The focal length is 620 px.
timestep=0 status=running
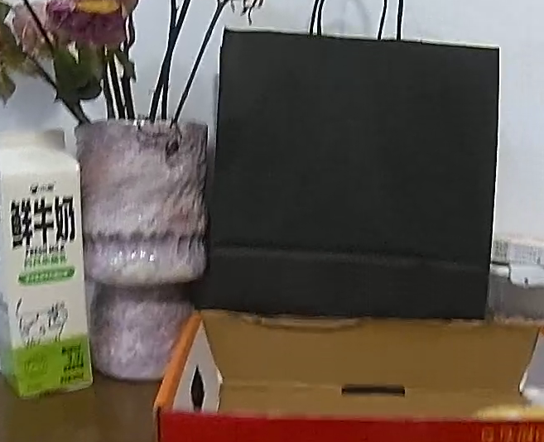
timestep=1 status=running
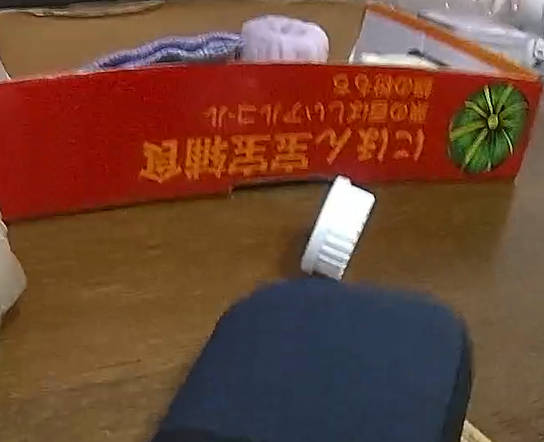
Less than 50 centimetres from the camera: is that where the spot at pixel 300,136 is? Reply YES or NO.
YES

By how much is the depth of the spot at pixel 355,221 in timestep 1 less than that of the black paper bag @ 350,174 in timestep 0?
31.0 centimetres

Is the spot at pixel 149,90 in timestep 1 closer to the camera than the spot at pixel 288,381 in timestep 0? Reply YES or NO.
YES

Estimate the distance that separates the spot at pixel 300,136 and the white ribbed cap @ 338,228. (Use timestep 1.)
8.9 centimetres

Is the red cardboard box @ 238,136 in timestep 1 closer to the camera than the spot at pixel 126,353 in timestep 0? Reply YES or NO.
YES

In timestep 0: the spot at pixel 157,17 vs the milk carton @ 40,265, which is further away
The spot at pixel 157,17

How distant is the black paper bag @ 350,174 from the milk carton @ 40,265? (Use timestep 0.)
28.0 centimetres

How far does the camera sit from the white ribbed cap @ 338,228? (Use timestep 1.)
23.3 centimetres

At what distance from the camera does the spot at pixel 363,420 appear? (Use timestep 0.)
31.2 centimetres

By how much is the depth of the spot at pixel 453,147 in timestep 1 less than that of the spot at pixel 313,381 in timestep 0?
19.5 centimetres

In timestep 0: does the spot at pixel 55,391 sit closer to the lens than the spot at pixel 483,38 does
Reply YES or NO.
YES

